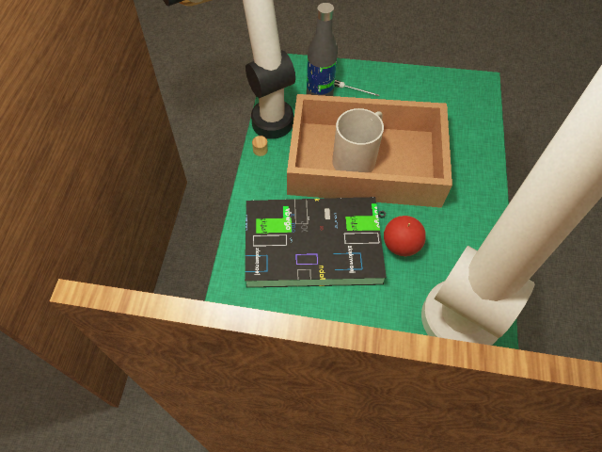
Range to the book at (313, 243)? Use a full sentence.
Seen from the camera, the book at (313, 243) lies at a depth of 93.9 centimeters.
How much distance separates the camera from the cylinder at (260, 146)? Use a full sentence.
Looking through the camera, the cylinder at (260, 146) is about 105.0 centimeters away.
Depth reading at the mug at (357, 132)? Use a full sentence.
From the lens, the mug at (357, 132) is about 105.3 centimeters away.
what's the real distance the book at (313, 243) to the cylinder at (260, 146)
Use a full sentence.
The 3D distance between the book at (313, 243) and the cylinder at (260, 146) comes to 24.8 centimeters.
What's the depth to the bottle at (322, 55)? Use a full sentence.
The range from the camera to the bottle at (322, 55) is 102.2 centimeters.
